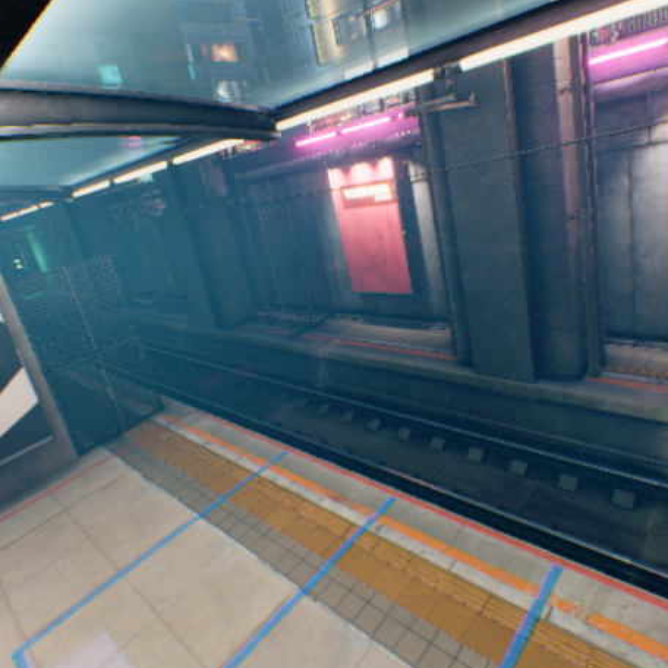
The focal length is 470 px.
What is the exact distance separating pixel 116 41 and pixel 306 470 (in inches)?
703

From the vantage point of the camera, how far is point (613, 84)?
9860 millimetres

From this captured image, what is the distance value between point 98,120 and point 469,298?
9.36m

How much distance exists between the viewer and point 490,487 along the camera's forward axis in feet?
33.7

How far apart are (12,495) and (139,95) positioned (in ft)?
37.1

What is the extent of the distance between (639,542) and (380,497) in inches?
174

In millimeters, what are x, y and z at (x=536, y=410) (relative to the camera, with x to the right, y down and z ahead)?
(4849, 1793, 11432)

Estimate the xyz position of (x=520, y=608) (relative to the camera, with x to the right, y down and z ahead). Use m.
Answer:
(2.42, 3.54, 6.39)

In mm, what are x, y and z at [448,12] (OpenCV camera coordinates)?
(2336, -6545, 9098)

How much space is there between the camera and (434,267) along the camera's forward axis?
1509 centimetres

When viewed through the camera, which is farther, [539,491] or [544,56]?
[539,491]

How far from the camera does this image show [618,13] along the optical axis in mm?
2864

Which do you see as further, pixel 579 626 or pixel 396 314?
pixel 396 314

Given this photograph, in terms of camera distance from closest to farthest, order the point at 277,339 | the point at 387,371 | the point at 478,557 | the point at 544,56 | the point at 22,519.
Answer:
the point at 478,557, the point at 544,56, the point at 22,519, the point at 387,371, the point at 277,339

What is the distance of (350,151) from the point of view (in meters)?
15.2

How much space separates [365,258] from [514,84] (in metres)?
7.69

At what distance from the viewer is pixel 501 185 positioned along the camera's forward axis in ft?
32.3

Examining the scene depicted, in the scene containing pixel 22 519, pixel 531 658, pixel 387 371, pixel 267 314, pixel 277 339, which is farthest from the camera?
pixel 267 314

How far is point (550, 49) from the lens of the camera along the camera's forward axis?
28.5 feet

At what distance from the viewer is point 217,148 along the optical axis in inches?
241

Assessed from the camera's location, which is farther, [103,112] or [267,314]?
[267,314]

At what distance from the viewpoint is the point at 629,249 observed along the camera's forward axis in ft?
36.7

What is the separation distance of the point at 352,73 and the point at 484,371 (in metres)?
25.3
